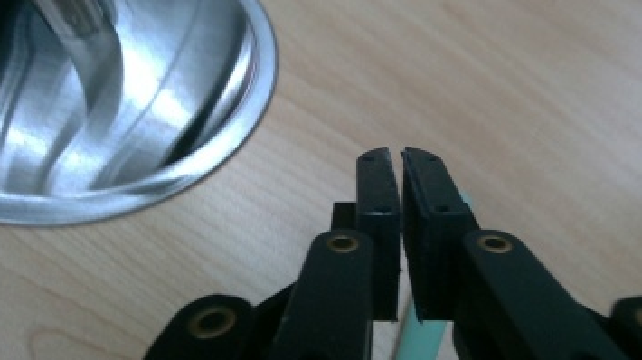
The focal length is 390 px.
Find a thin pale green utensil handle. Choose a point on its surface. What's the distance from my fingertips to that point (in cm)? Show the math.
Where the fingertips would meet: at (393, 178), depth ≈ 11.2 cm
Thin pale green utensil handle: at (422, 346), depth ≈ 13.2 cm
Forward = object depth - fingertip depth = 13.2 - 11.2 = 2.0 cm
Right of the fingertips ≈ 1.1 cm
Down from the fingertips ≈ 5.8 cm
Total distance = sqrt(forward^2 + right^2 + down^2) = sqrt(2.0^2 + 1.1^2 + 5.8^2) = 6.2 cm
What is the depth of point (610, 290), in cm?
16.1
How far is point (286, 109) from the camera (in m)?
0.171
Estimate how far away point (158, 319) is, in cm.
12.7
